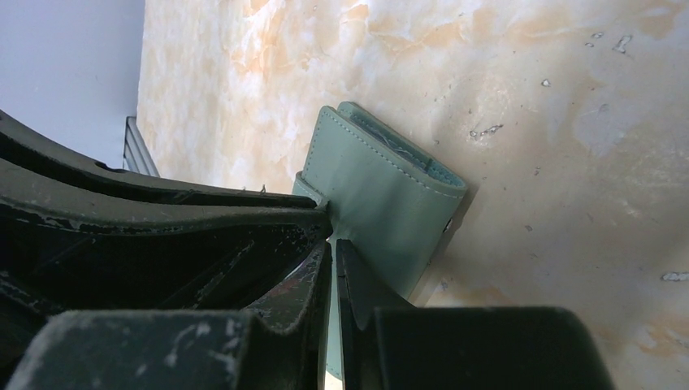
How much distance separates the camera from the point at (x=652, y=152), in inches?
3
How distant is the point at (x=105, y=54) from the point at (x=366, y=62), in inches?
20
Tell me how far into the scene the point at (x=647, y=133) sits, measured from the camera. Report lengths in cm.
9
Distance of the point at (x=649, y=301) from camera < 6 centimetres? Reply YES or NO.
NO
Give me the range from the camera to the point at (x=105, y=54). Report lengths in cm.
50
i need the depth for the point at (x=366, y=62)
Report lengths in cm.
16
